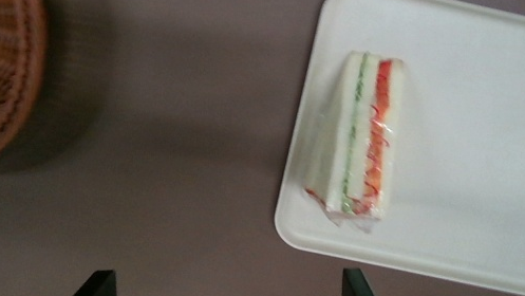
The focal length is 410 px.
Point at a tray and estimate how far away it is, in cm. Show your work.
Position in the image: (495, 171)
Edges: (443, 279), (502, 12)
Apparent size = sqrt((502 - 443)^2 + (279 - 12)^2) = 273 px
Physical size ≈ 27.1 cm
Depth = focal length * physical size / apparent size = 410 * 27.1 / 273 = 40.7 cm
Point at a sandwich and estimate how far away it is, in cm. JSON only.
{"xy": [359, 137], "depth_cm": 31.8}
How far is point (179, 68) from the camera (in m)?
0.383
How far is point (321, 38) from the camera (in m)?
0.367
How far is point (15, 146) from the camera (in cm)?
41.0
